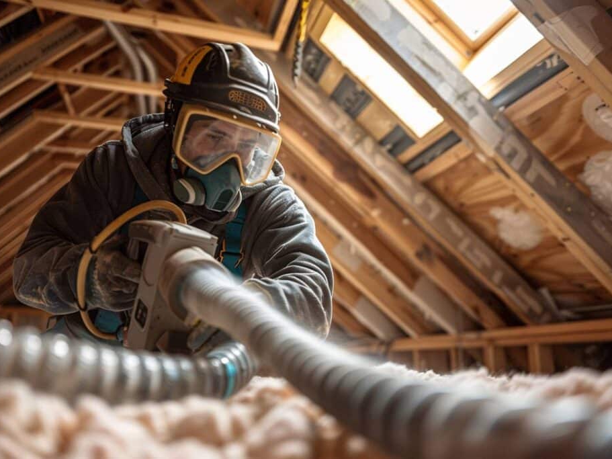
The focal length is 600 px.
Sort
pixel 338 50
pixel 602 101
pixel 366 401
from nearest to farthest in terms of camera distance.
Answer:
pixel 366 401 < pixel 602 101 < pixel 338 50

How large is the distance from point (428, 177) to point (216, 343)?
2678 millimetres

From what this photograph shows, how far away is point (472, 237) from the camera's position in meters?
3.53

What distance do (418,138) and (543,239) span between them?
86 centimetres

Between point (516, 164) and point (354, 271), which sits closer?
point (516, 164)

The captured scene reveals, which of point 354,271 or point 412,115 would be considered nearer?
point 412,115

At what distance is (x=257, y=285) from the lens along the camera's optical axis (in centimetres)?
122

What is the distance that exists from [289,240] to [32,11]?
2920 mm

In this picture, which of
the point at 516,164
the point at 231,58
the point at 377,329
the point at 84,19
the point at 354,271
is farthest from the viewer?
the point at 377,329

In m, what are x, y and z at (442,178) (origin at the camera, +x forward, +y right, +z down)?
(3.47, 0.79, -0.30)

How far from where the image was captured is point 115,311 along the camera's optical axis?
59.0 inches

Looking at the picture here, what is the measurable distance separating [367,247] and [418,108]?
1378 mm

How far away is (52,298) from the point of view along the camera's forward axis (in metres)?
1.42

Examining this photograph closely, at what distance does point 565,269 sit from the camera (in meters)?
3.27

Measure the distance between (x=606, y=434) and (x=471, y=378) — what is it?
58 cm

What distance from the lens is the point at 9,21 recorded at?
3.06 meters

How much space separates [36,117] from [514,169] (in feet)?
10.7

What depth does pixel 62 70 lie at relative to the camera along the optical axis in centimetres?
396

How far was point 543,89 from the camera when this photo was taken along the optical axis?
2.45 metres

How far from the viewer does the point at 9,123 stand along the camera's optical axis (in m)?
4.19

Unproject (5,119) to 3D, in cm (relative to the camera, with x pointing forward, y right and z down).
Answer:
(418, -212, -77)

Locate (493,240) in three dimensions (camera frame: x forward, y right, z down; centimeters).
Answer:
(356, 111, 7)
